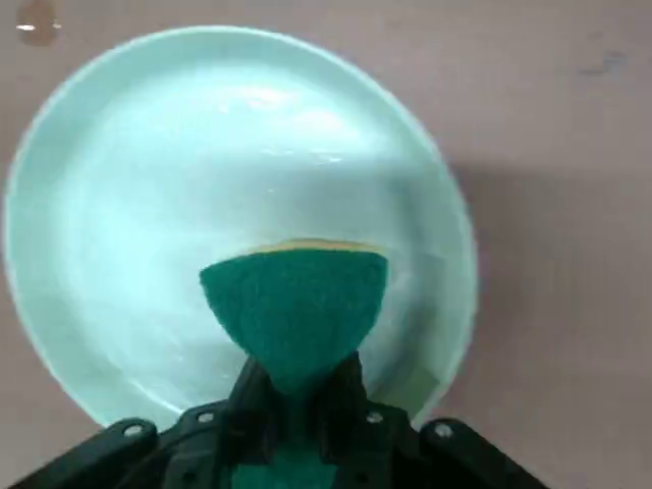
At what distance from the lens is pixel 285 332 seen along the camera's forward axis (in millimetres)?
122

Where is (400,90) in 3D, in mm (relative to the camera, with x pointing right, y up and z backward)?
(26, 57, -142)

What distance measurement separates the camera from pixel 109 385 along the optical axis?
17.9cm

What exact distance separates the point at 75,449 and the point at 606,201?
0.180m

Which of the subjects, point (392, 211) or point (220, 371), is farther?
point (220, 371)

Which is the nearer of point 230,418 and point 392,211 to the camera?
point 230,418

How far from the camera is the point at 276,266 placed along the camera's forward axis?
126 millimetres

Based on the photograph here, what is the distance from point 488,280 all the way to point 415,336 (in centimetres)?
3.7

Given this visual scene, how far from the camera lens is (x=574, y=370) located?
0.534 feet

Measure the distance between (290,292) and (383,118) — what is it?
6.6 cm

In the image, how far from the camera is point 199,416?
0.341 ft

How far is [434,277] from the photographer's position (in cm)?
14.9

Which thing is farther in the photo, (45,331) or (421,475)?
(45,331)

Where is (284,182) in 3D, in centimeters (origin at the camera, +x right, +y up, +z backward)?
(-1.7, 2.6, -15.3)

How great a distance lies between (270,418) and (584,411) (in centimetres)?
14.1

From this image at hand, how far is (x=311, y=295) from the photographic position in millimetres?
125

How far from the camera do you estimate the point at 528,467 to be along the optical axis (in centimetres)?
17.8

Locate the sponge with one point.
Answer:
[292, 307]
